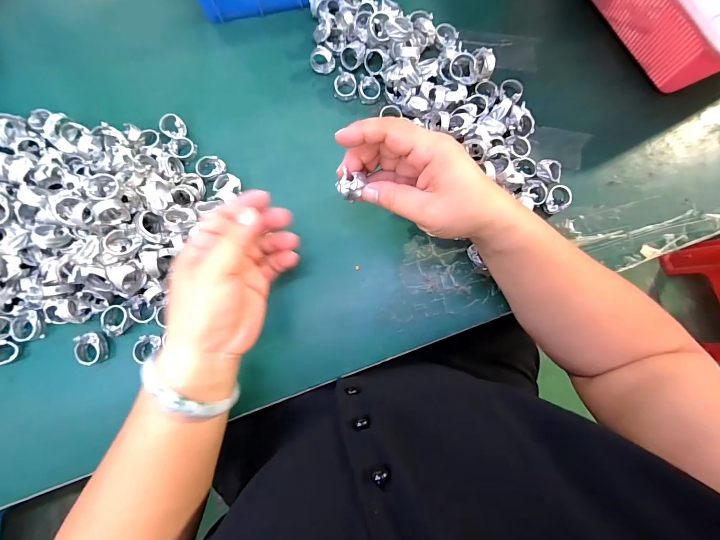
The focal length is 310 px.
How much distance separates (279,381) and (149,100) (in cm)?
34.6

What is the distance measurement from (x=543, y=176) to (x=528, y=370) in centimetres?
26.4

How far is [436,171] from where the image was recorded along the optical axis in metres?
0.21

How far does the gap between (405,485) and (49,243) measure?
0.35 meters

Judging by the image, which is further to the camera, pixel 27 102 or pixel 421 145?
pixel 27 102

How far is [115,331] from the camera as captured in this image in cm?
29.9

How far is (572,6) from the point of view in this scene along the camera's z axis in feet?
1.18

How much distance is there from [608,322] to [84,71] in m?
0.60

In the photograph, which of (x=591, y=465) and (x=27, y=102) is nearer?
(x=591, y=465)

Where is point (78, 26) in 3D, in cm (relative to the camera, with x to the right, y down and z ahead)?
(-33.9, -29.3, 37.8)

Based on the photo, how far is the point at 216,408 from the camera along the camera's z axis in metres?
0.22

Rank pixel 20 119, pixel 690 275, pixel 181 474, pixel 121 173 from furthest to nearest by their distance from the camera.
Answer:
pixel 690 275, pixel 20 119, pixel 121 173, pixel 181 474

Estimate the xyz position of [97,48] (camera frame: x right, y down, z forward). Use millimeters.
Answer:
(-313, -264, 374)

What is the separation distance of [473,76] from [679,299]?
1.24m

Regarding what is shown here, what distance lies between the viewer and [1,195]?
29.6 centimetres

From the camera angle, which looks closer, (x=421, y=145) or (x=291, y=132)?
(x=421, y=145)

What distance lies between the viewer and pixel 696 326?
1034 millimetres

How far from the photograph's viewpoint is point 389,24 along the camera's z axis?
0.31 metres

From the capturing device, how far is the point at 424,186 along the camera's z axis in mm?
229

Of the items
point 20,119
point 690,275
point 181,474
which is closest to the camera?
point 181,474

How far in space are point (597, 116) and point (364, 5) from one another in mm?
284

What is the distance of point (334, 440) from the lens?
8.42 inches

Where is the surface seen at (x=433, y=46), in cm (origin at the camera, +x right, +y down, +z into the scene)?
(8.2, -25.1, 35.3)
